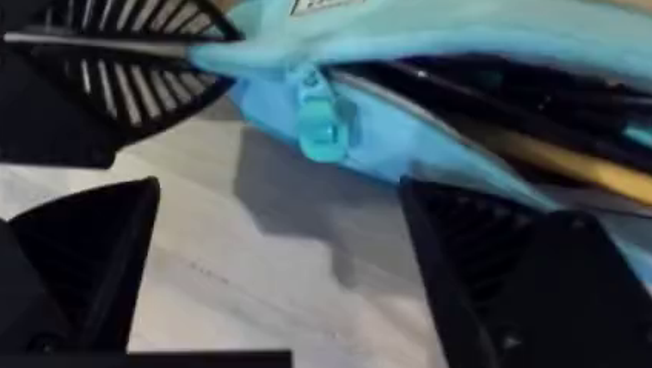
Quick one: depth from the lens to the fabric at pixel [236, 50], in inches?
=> 7.6
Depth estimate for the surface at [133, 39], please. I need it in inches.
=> 7.4
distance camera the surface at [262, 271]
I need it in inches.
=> 12.5
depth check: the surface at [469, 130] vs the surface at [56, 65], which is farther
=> surface at [469, 130]
